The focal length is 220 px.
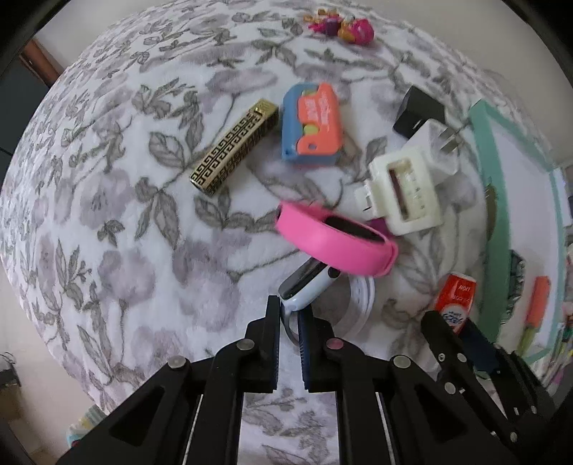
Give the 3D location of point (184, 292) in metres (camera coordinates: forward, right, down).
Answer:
(0.141, -0.071, 0.032)

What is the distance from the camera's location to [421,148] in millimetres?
118

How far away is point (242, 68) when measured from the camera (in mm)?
162

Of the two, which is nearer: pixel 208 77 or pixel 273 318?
pixel 273 318

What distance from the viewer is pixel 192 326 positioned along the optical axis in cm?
13.8

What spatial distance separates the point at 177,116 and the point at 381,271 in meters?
0.20

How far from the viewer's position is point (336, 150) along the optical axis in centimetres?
13.1

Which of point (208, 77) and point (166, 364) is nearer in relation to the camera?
point (166, 364)

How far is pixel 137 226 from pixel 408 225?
0.19 m

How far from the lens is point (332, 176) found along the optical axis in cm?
15.0

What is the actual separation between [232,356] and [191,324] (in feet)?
0.27

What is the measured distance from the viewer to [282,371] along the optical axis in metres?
0.14

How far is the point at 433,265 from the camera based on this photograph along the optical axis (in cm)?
14.5

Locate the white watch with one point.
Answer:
[322, 286]

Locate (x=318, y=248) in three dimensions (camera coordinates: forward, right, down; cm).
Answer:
(9.6, 1.4, 0.1)

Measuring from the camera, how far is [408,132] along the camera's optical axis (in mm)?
147

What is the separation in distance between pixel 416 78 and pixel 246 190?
0.778 ft

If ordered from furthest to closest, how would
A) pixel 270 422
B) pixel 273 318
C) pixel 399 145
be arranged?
pixel 399 145 > pixel 270 422 > pixel 273 318
